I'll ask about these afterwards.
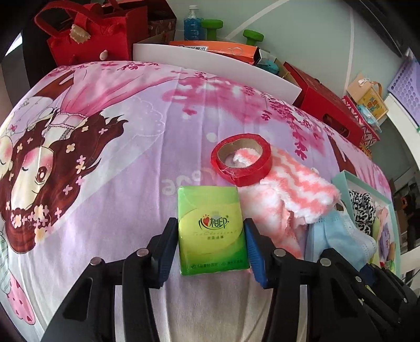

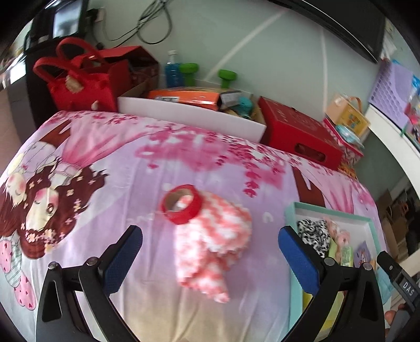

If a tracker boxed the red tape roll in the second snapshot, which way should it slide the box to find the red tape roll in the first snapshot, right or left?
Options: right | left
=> right
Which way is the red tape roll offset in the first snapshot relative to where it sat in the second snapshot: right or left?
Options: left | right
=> right
